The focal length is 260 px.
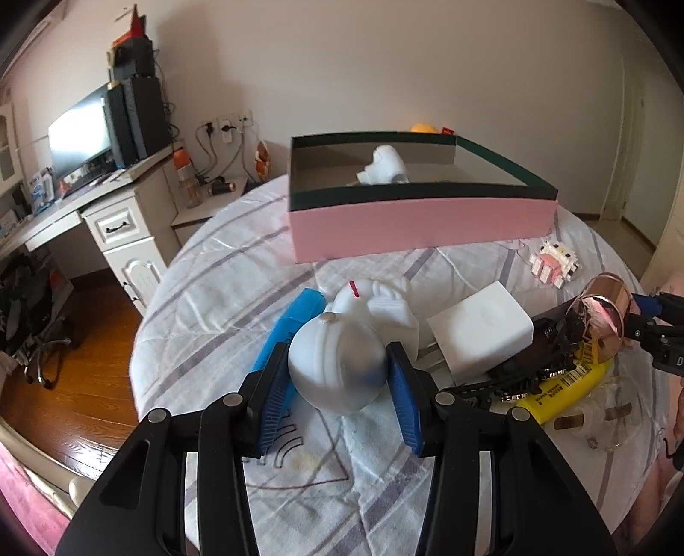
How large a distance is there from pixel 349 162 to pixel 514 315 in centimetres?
33.6

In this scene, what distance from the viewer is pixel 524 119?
3.767 feet

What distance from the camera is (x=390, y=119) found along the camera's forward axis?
3.746 ft

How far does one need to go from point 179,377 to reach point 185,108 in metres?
1.335

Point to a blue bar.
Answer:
[290,329]

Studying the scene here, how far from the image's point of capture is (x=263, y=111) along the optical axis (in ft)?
3.347

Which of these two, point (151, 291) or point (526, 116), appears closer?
point (151, 291)

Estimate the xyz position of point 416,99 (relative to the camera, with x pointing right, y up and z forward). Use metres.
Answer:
(0.415, 0.933, 1.077)

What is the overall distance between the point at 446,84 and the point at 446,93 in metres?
0.054

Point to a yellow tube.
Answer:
[564, 385]

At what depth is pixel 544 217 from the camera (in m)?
0.211

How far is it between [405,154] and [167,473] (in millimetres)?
445

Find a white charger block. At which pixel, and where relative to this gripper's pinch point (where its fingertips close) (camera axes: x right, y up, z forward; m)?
(483, 329), offset (0.074, 0.011, -0.015)

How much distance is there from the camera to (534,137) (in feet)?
4.044

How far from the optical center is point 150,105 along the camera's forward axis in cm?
70.0

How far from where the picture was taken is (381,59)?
92.1cm

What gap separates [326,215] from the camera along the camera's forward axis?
186 millimetres

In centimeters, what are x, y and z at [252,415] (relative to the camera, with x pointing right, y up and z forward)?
(-2.5, -4.0, 6.9)

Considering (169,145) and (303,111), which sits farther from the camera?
(303,111)

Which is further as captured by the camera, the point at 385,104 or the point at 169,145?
the point at 385,104
